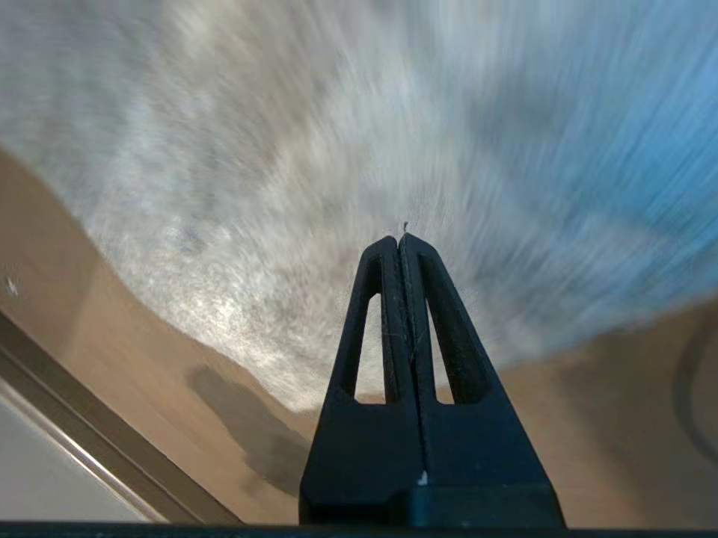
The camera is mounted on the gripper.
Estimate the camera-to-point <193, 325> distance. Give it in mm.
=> 331 millimetres
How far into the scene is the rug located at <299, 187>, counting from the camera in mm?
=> 208 millimetres
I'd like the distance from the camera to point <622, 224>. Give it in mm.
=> 148 millimetres
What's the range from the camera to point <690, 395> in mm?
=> 187 millimetres
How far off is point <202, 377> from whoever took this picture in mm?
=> 434 millimetres
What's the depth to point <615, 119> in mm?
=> 131 millimetres
